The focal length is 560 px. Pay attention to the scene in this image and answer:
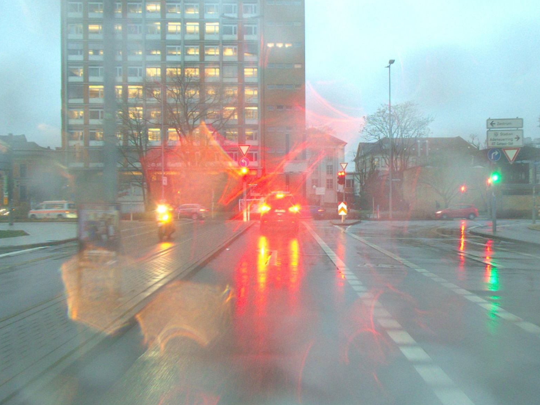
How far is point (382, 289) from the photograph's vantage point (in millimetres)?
33812

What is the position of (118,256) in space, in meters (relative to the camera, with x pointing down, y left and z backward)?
(0.72, 2.10, -7.87)

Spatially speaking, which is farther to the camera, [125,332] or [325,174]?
[325,174]

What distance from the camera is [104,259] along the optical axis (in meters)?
7.92

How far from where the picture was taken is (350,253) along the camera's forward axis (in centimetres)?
3435

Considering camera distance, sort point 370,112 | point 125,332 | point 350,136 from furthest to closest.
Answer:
point 370,112 → point 350,136 → point 125,332

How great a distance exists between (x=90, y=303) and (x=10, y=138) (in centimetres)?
3653

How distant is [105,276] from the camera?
8.03 m

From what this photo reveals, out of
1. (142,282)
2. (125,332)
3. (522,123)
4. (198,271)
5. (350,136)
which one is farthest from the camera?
(350,136)

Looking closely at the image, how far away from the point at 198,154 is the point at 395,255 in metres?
13.4

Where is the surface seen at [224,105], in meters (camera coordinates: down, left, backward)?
(-5.65, 2.80, -34.54)

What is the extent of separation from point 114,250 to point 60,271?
2.55 ft

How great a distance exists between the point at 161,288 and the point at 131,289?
21.4 inches

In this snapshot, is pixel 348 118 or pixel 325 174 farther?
pixel 348 118

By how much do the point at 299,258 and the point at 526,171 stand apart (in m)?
14.1

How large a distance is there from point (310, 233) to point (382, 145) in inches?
268

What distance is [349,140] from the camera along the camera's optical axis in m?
37.5

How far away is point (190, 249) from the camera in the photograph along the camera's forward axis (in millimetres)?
15455

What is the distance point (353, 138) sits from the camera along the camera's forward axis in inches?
1352

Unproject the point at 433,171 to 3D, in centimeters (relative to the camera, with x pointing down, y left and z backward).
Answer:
(-150, -818, -2772)

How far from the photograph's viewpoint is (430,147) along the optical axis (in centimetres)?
2745

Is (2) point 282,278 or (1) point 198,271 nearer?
(1) point 198,271

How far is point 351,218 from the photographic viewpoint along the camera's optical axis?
34521 millimetres
